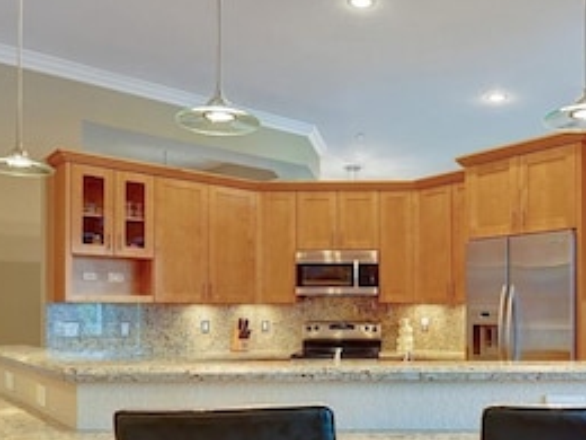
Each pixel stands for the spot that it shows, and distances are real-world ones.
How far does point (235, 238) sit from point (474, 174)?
2.22m

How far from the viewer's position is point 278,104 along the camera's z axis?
6.82m

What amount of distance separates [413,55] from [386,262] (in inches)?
72.5

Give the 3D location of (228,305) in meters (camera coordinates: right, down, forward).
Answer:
(-0.57, 0.83, 6.16)

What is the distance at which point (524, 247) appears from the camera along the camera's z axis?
4695 millimetres

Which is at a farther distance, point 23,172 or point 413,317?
point 413,317

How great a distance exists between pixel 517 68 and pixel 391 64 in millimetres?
1103

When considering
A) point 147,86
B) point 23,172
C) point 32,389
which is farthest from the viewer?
point 147,86

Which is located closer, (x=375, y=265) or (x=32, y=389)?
(x=32, y=389)

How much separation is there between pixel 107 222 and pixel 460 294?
297 centimetres

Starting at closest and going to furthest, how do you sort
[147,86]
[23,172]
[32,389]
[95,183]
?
[32,389] < [23,172] < [95,183] < [147,86]

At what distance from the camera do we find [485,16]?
4670 mm

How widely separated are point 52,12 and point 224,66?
52.0 inches

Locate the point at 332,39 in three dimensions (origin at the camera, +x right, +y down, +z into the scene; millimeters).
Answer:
(347, -1369, 5217)

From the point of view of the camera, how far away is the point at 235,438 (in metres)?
1.35

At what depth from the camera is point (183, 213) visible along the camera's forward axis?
18.9 ft

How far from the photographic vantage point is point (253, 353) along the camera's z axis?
6.07m

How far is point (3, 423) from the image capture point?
94.8 inches

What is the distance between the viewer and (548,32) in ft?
15.9

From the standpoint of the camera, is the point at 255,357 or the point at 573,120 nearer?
the point at 573,120

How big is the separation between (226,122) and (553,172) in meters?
2.69

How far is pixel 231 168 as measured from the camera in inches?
272

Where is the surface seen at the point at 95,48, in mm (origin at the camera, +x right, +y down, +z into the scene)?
(-1514, -1324, 5721)
